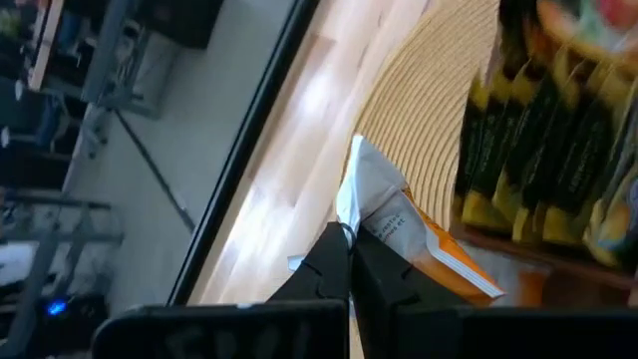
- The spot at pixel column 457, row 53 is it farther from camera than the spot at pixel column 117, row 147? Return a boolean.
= False
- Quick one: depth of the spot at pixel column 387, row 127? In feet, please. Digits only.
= 0.8
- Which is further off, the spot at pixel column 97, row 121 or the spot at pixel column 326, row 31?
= spot at pixel column 97, row 121
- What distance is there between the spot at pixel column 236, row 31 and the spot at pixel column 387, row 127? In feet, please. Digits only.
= 7.2
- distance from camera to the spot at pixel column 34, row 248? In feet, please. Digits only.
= 8.4
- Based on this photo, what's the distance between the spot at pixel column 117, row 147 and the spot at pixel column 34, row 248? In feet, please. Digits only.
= 4.0
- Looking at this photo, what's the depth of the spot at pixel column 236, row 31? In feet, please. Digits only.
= 7.0
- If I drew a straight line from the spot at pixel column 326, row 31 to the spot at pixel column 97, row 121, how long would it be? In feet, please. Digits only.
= 13.7
